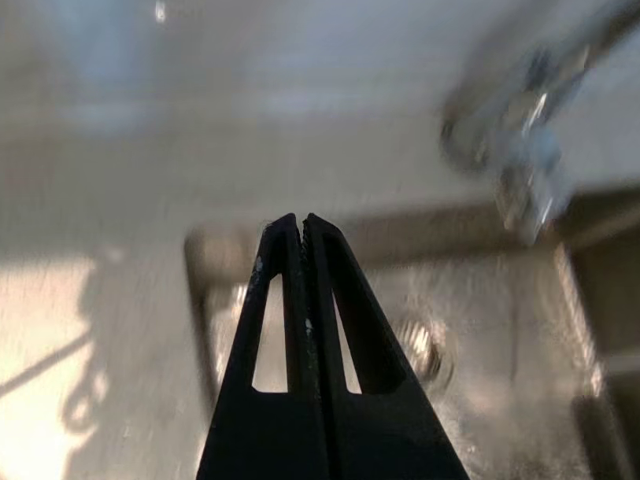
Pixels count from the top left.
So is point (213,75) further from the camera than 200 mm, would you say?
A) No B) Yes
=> B) Yes
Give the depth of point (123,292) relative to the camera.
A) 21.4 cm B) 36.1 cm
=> B) 36.1 cm
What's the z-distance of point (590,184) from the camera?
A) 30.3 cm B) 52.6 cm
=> B) 52.6 cm
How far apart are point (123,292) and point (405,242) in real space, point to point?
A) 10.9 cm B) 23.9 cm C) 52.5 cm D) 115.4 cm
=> B) 23.9 cm
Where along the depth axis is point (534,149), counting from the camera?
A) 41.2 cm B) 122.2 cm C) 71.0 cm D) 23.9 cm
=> A) 41.2 cm
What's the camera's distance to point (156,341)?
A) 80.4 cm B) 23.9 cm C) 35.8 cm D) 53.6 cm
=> C) 35.8 cm
